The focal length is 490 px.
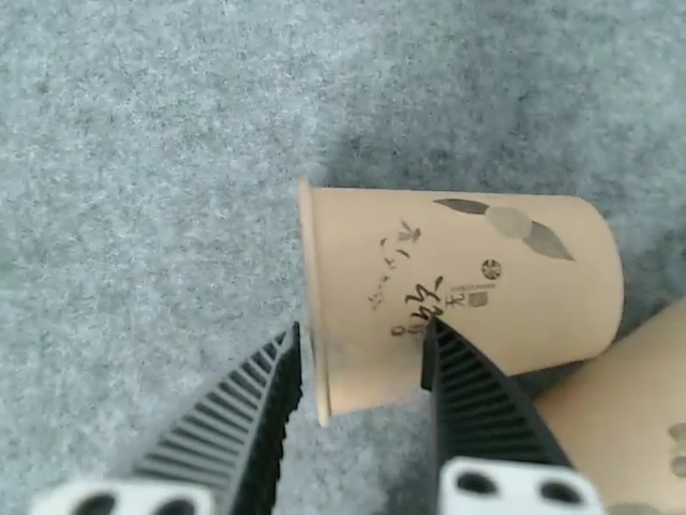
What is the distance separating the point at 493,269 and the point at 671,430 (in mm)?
61

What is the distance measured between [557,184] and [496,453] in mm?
112

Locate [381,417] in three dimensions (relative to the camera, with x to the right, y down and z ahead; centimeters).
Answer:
(1.7, 5.7, 17.0)

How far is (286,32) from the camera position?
0.168 metres

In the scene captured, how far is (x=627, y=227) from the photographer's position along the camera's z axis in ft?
0.539

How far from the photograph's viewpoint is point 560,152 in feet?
0.539

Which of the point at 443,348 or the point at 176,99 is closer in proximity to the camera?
the point at 443,348

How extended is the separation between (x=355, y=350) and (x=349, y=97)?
0.292 feet

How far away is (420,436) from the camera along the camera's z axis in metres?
0.169

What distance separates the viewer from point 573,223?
0.142 m

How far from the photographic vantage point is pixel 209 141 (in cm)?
17.2

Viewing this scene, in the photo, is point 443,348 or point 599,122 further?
point 599,122

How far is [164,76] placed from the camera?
0.174 m

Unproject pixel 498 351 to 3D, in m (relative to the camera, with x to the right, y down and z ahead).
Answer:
(0.046, 0.027, 0.135)

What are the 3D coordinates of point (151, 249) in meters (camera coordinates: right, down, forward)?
(-0.065, -0.001, 0.176)

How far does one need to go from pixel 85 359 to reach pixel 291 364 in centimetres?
10.5

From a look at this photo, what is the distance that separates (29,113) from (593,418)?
0.213 metres

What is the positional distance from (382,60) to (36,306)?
155 millimetres

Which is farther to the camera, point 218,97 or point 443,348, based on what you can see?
point 218,97

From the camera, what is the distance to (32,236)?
183mm

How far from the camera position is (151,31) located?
0.174 meters
